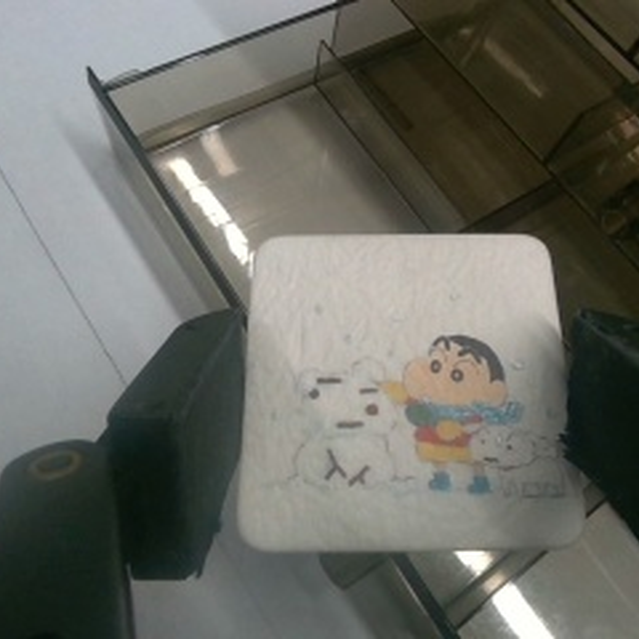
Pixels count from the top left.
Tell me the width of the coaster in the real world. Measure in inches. About 1.9in.
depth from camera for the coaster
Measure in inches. The depth is 3.3in.
